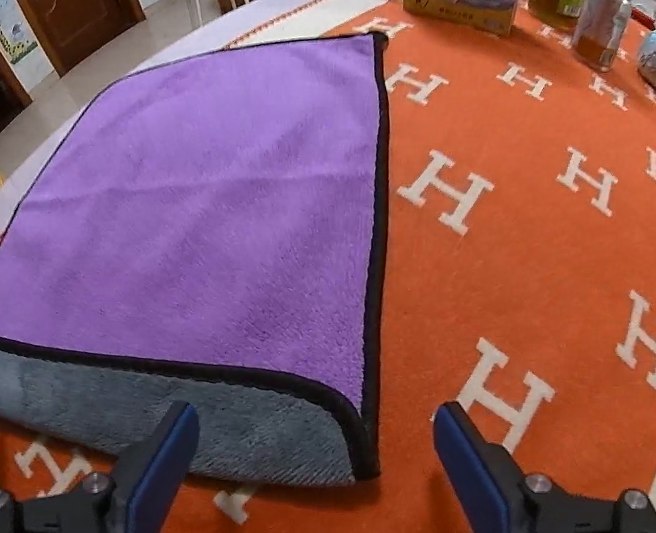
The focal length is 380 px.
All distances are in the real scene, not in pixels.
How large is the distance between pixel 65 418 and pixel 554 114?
38.4 cm

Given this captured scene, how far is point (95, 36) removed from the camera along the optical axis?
2.292 metres

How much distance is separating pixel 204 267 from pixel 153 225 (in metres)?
0.050

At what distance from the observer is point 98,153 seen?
0.821 ft

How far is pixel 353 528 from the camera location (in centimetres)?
12.3

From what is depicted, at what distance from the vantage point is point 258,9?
0.386 meters

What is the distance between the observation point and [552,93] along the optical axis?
262 mm

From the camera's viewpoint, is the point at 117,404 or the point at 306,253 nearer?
the point at 117,404

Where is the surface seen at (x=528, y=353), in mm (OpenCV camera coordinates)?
(95, 39, 154)

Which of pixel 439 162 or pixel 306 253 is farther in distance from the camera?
pixel 439 162

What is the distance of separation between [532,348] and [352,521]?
112 mm

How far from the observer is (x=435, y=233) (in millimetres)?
191

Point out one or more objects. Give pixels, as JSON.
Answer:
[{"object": "jar", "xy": [603, 22]}]

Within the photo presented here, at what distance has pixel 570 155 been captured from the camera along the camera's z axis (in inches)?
8.69

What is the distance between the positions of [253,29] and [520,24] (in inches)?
12.40

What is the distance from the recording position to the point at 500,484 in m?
0.070

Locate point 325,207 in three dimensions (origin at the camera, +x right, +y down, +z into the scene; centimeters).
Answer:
(-0.1, -3.2, 20.0)
